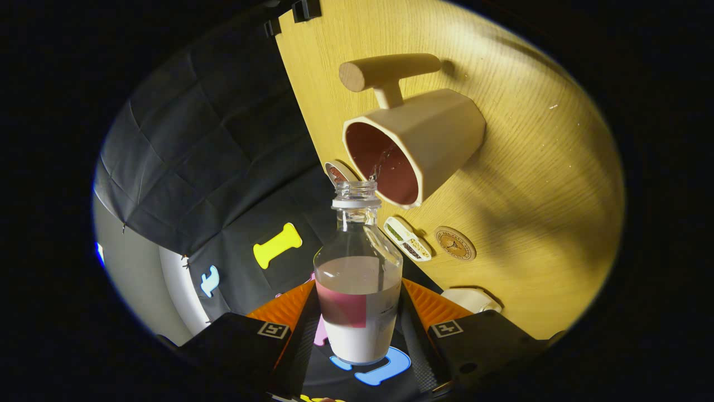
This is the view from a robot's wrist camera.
Q: Is the gap between the camera and the surface at (408, 328) smaller than 6.5 inches? Return JSON.
A: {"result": true}
Q: Quick one: the beige faceted cup seen at (423, 144) or the round printed coaster seen at (454, 244), which is farther out from the camera? Return JSON.
A: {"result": "round printed coaster"}
Q: Is the camera more than 14 inches away from the surface at (360, 144)? Return JSON.
A: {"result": false}
Q: How far from the camera would you say the surface at (282, 170) is in inches? Return JSON.
A: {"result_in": 39}
Q: Say which is more distant from the camera: the surface at (414, 97) or the surface at (323, 183). Return JSON.
A: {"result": "surface at (323, 183)"}
